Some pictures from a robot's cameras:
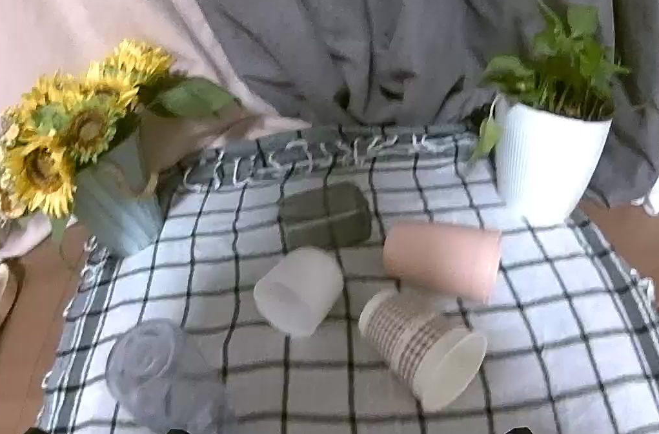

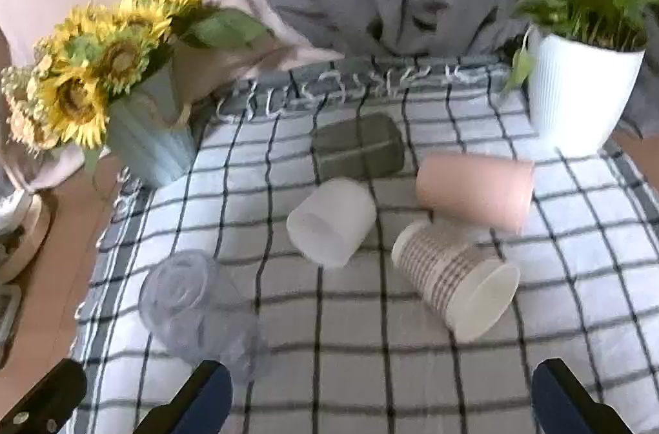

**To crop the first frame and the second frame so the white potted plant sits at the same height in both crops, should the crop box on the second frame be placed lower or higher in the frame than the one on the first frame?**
higher

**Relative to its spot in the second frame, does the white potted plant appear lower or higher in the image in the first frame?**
lower

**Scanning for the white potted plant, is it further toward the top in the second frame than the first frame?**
yes

